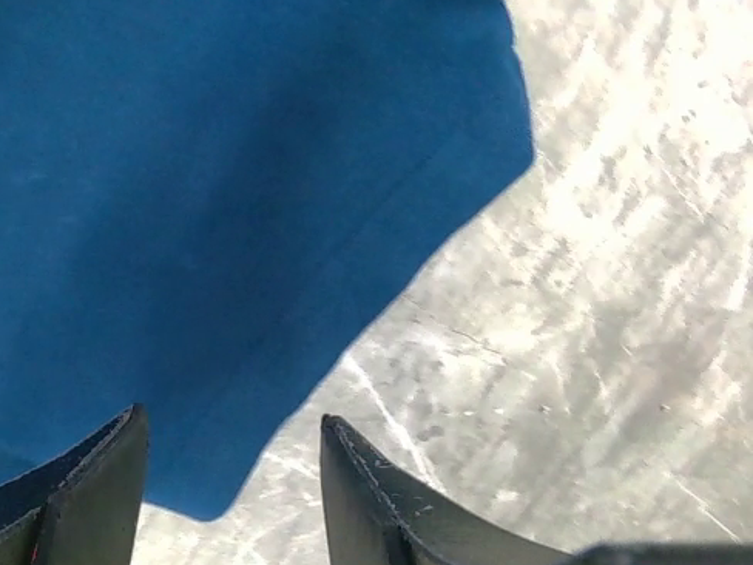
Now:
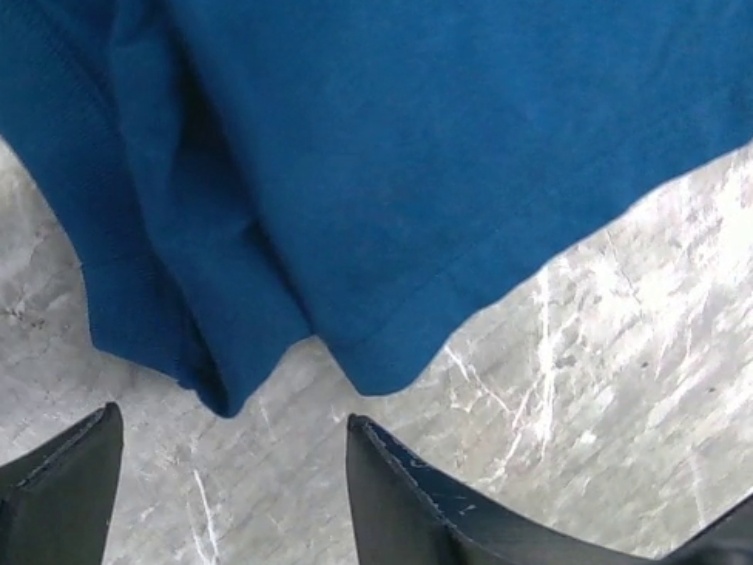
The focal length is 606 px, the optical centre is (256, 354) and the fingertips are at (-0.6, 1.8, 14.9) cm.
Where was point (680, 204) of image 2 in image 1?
[494, 244]
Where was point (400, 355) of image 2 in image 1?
[211, 479]
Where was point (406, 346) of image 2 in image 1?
[214, 469]
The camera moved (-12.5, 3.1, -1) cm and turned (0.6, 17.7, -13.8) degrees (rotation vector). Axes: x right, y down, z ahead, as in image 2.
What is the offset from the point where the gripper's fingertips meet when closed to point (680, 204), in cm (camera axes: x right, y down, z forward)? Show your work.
In image 1: (494, 244)
Lens distortion: small
Without the rotation = (494, 244) rotated by (-0.6, -17.7, 13.8) degrees = (314, 292)
Disparity in x = 314 - 680 = -366 px
Pixels from centre = 314 - 256 = 58 px
Depth = (focal length · move right - pixels from centre · move ahead) / disparity = (606 · (-12.5) - 58 · (-1)) / (-366) = (-7575 - (-58)) / (-366) = -7517 / (-366) = 20.5 cm
Right of the camera ≈ 14.5 cm
Down from the camera ≈ -5.1 cm
From the fingertips = (right, down, depth) - fingertips = (14.5, -5.1, 20.5) - (-0.6, 1.8, 14.9) = (15.1, -6.9, 5.6) cm
Would the fingertips close on that exact spot? no
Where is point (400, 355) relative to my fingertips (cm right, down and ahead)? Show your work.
In image 1: (211, 479)
Lens distortion: small
Without the rotation = (211, 479) rotated by (-0.6, -17.7, 13.8) degrees = (-20, 457)
Disparity in x = -20 - 400 = -420 px
Pixels from centre = -20 - 256 = -276 px
Depth = (focal length · move right - pixels from centre · move ahead) / disparity = (606 · (-12.5) - (-276) · (-1)) / (-420) = (-7575 - 276) / (-420) = -7851 / (-420) = 18.7 cm
Right of the camera = (x - centre x) · depth / focal length = (400 - 256) · 18.7 / 606 = 4.4 cm
Down from the camera = (y - centre y) · depth / focal length = (355 - 354) · 18.7 / 606 = 0.0 cm
From the fingertips = (right, down, depth) - fingertips = (4.4, 0.0, 18.7) - (-0.6, 1.8, 14.9) = (5.0, -1.8, 3.8) cm
Would the fingertips close on that exact spot? no
